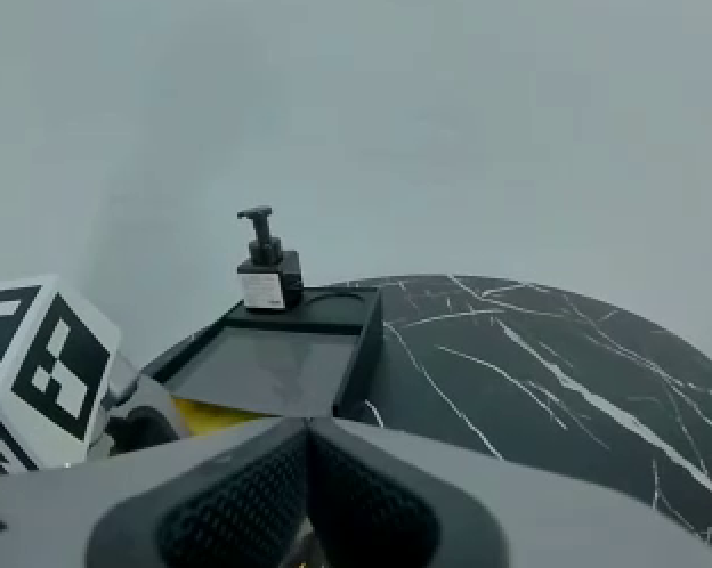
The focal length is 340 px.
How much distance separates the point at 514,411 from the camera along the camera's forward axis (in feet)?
1.14

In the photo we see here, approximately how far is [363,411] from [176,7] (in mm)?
914

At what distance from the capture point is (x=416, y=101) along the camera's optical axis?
69.2 centimetres

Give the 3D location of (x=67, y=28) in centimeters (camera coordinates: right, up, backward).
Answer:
(-73.8, 65.3, -56.5)

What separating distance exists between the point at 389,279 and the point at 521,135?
449 mm

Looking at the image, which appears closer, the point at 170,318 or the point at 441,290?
the point at 441,290

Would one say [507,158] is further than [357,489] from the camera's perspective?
Yes

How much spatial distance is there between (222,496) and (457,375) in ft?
1.26

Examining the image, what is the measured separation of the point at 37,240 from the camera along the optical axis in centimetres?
68.6

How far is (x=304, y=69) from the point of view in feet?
2.18

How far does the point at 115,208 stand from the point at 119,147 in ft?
0.52

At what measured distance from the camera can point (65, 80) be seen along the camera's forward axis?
61.4 centimetres

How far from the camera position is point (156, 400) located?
0.22 meters

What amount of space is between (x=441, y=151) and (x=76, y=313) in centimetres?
74.5

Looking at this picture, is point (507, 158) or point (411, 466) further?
point (507, 158)

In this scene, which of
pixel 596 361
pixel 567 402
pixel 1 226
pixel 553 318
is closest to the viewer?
pixel 567 402

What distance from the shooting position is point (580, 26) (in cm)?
61.9

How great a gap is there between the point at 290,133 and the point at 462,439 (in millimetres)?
668

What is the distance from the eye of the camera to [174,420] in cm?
23.4

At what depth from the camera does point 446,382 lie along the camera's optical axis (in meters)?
0.41

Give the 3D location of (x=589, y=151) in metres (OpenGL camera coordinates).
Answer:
(0.572, 0.304, -0.723)

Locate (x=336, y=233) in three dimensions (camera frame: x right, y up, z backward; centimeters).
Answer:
(-4.4, 11.5, -78.5)

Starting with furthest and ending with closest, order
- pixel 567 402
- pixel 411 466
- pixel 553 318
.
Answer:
pixel 553 318 → pixel 567 402 → pixel 411 466
